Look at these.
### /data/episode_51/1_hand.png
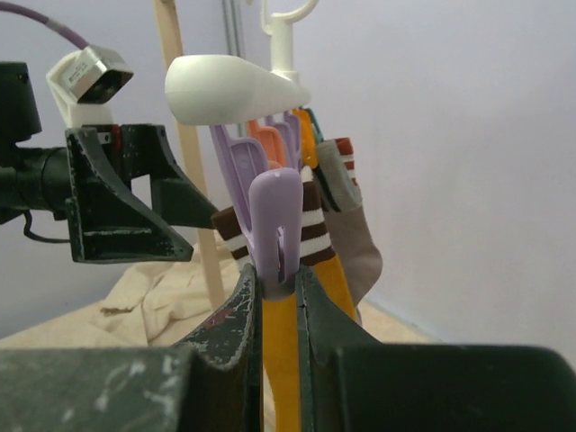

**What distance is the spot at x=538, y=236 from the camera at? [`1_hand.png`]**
The depth is 521 millimeters.

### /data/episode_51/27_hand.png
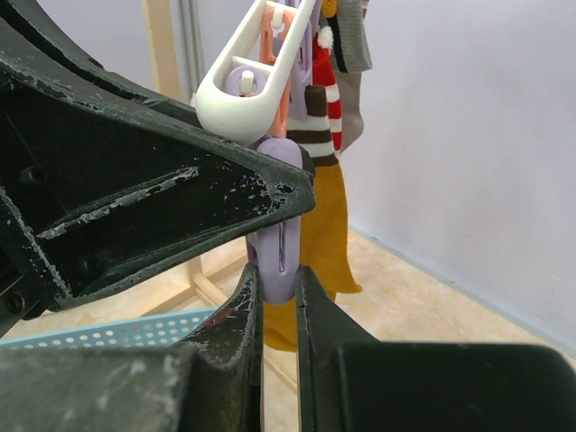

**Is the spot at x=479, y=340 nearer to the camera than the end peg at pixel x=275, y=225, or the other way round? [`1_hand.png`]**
Going with the end peg at pixel x=275, y=225.

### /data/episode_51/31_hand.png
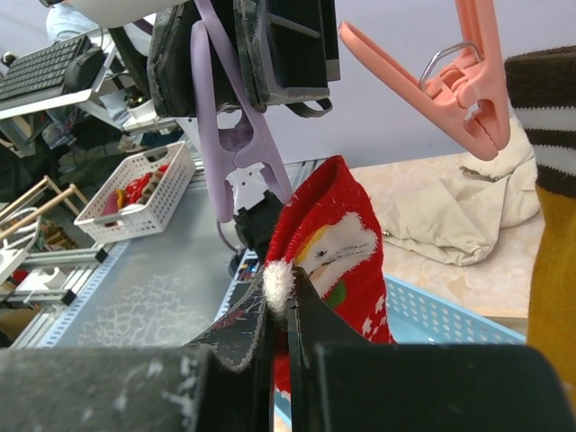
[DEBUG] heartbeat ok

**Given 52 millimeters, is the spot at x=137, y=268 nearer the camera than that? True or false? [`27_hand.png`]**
false

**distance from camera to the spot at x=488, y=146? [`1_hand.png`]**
I'd say 547 millimeters.

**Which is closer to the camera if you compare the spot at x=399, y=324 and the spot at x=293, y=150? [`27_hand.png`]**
The spot at x=293, y=150 is nearer.

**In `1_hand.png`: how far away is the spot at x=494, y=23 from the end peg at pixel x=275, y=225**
Roughly 532 millimeters.

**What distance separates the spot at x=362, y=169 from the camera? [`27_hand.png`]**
Estimated at 737 millimeters.

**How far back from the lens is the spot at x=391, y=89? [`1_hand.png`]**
The spot at x=391, y=89 sits about 655 millimeters away.

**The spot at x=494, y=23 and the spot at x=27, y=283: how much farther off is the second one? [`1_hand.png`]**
Looks like 340 millimeters.

